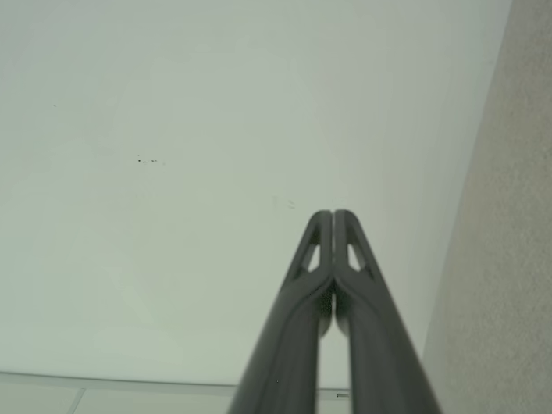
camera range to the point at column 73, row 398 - 82.7 centimeters
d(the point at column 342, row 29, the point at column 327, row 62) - 4.4 centimeters
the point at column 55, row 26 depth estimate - 50.9 centimeters
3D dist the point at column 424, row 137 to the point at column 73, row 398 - 84.4 centimeters
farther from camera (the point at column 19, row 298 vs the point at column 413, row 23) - The point at column 19, row 298
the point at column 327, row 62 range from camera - 48.2 centimeters
